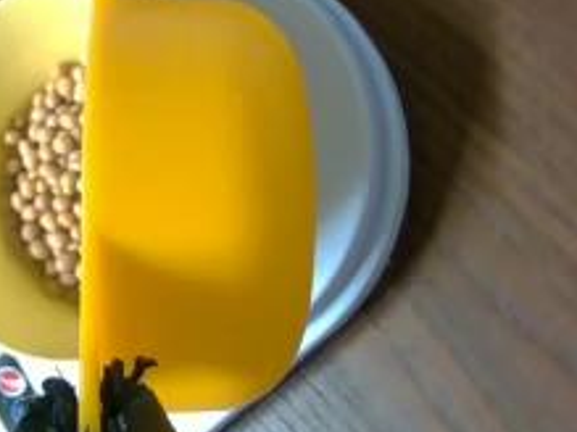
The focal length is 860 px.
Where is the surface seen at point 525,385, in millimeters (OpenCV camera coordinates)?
(67, 50, 282)

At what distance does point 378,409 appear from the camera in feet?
0.968

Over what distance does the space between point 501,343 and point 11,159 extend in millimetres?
167

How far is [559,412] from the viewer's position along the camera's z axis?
0.915 feet

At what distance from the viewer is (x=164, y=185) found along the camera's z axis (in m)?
0.111

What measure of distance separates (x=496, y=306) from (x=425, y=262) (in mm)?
24

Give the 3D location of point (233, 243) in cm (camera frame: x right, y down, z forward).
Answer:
(-0.8, 0.4, 11.5)

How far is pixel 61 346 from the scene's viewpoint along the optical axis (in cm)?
25.0

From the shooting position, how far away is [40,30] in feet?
0.889

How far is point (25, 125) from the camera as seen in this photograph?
289mm

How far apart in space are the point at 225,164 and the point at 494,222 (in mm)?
186

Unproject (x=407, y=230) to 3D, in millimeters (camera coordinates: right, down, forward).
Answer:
(36, 4, 296)

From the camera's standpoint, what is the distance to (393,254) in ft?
0.973

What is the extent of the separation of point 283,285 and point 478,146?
0.183 m

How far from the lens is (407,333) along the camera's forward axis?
0.965 feet

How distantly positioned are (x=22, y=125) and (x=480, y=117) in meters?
0.150

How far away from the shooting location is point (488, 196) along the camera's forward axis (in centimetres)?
28.9

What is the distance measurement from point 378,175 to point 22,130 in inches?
4.74
